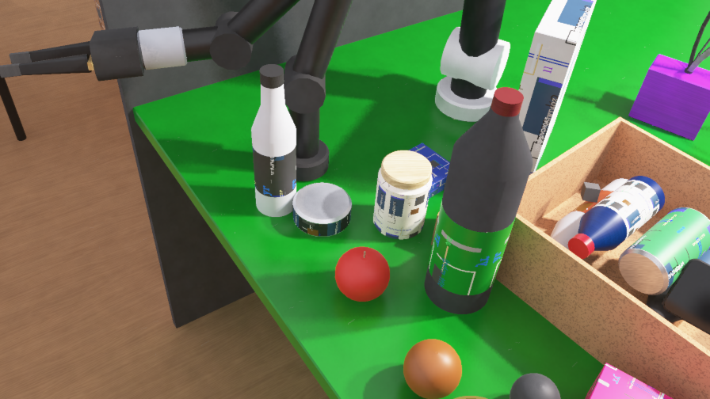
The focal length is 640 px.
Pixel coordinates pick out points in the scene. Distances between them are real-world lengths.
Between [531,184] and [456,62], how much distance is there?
31.5cm

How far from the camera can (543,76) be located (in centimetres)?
85.2

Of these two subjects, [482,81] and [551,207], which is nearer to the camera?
[551,207]

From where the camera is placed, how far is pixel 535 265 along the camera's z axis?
2.641 feet

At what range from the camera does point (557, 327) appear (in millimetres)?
822

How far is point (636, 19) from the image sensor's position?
1465mm

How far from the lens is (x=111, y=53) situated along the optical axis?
2.804 feet

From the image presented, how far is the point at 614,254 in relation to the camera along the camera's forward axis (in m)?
0.919

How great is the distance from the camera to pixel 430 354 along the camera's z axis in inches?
27.80

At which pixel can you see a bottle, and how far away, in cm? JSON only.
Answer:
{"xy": [617, 216], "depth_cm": 82.2}

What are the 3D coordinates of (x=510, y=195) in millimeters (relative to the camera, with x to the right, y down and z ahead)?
(168, -4, 689)

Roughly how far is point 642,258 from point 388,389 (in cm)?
34.7

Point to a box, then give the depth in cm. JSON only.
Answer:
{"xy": [551, 69], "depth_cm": 84.1}

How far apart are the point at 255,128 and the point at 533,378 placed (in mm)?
462

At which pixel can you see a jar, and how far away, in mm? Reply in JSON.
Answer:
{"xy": [402, 194], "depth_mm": 852}

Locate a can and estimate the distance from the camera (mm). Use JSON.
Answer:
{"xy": [322, 209], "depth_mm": 905}

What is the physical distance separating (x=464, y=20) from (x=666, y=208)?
0.428 meters

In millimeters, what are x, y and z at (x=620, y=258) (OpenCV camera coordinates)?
(336, 75, 809)

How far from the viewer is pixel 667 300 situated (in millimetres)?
787

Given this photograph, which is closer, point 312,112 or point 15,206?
point 312,112
